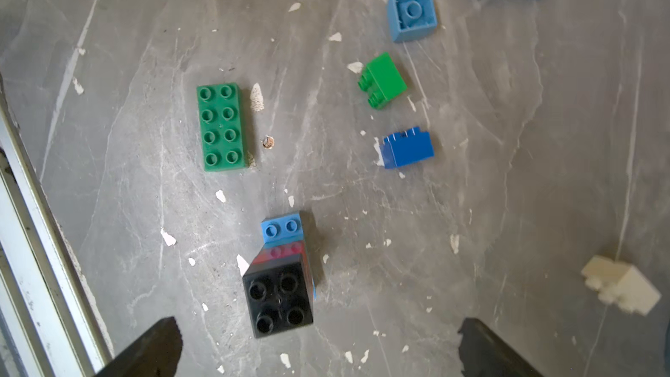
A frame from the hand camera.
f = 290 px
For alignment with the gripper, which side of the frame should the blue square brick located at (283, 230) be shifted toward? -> right
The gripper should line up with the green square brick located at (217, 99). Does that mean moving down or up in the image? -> up
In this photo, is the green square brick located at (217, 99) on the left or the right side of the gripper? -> left
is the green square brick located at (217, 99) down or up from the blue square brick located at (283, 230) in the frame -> up
